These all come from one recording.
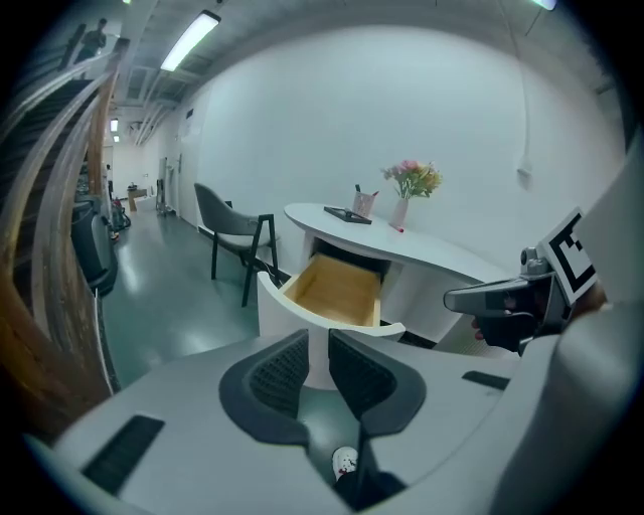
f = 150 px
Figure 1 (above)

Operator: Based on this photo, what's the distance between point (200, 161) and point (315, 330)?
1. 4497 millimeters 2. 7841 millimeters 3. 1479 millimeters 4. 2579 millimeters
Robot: 4
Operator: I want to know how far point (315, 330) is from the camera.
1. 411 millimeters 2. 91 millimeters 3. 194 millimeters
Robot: 3
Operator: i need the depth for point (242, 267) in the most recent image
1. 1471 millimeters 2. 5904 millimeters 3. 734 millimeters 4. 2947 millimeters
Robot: 1
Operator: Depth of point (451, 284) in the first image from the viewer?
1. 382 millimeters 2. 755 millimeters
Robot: 2
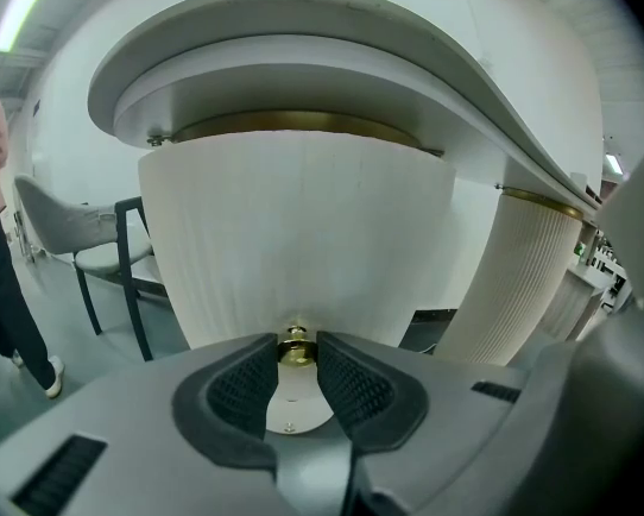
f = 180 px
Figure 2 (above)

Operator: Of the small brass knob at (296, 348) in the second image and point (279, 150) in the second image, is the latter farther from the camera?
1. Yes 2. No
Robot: 2
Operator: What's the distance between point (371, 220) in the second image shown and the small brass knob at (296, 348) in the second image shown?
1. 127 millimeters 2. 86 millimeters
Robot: 2
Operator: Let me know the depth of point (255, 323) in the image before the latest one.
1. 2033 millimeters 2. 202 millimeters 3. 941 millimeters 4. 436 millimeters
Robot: 3
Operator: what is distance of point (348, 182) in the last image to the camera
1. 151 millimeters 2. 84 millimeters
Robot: 2
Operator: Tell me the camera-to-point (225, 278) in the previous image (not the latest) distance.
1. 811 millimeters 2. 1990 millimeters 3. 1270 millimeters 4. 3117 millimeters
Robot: 3
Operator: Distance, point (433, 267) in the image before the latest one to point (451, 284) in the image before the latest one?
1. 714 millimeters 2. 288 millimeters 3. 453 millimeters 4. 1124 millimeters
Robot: 1
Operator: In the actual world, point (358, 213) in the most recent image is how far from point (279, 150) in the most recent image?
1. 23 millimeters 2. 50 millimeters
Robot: 2
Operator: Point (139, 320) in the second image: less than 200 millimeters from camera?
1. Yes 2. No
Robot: 2
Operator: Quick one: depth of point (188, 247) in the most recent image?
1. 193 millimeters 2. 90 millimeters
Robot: 2
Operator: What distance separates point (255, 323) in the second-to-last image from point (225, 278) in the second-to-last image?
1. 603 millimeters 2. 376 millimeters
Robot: 1
